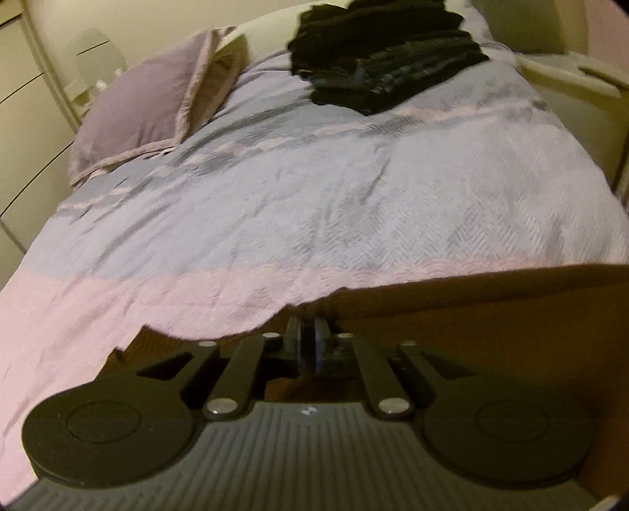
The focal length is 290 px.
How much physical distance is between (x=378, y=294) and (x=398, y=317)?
0.059 ft

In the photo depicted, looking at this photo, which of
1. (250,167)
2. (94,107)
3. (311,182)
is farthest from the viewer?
(94,107)

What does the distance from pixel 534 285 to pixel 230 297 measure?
21.8 centimetres

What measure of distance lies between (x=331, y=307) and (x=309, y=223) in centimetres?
11.2

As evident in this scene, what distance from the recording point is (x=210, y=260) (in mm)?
279

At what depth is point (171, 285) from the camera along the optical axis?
27.6 cm

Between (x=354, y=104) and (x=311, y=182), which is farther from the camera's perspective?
(x=354, y=104)

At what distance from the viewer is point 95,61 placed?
1091 mm

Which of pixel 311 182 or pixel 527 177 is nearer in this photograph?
pixel 527 177

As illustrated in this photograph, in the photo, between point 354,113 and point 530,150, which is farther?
point 354,113

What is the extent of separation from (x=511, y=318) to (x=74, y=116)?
2.400 m

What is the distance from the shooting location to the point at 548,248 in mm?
158

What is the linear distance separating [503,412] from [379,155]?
11.69 inches

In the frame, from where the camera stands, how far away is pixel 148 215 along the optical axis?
1.369ft

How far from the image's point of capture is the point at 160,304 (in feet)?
0.863

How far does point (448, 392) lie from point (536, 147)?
30.1 cm

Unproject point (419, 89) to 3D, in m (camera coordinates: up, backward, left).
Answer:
(0.264, -0.404, -0.179)

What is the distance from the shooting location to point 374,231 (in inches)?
9.07

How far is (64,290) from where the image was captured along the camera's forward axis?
0.372 m

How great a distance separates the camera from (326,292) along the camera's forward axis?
0.204m

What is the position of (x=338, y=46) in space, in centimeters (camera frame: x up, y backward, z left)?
(33.1, -38.9, -4.6)

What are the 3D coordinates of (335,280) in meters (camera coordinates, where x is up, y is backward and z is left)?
(-0.020, -0.209, -0.019)

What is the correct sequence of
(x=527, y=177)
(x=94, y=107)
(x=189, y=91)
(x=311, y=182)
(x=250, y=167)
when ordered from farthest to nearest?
(x=94, y=107) > (x=189, y=91) > (x=250, y=167) > (x=311, y=182) > (x=527, y=177)
